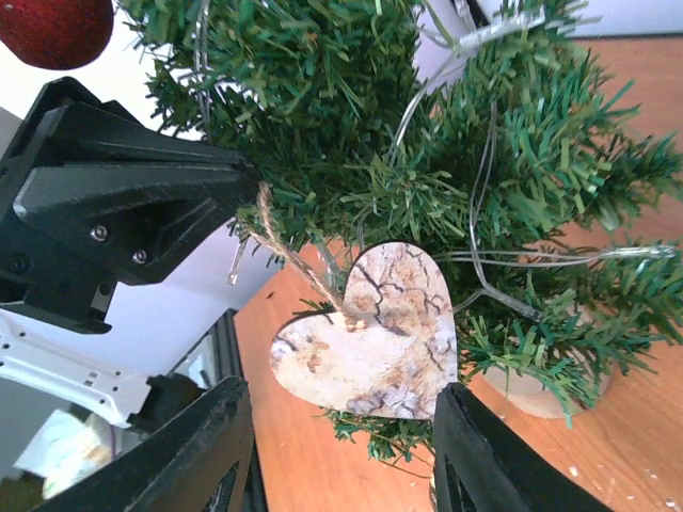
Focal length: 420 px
In terms of distance to the camera, between the spot at 416,197 and the spot at 25,368 the larger belongs to the spot at 25,368.
From the spot at 449,350 to the spot at 283,38 it is 12 centimetres.
Between the spot at 449,350 and the spot at 521,429, the one more in the foreground is the spot at 449,350.
Between the spot at 250,441 and the spot at 283,38, the one that lies farther from the camera is the spot at 283,38.
The estimated depth of the spot at 301,126 from the camera is 18 centimetres.
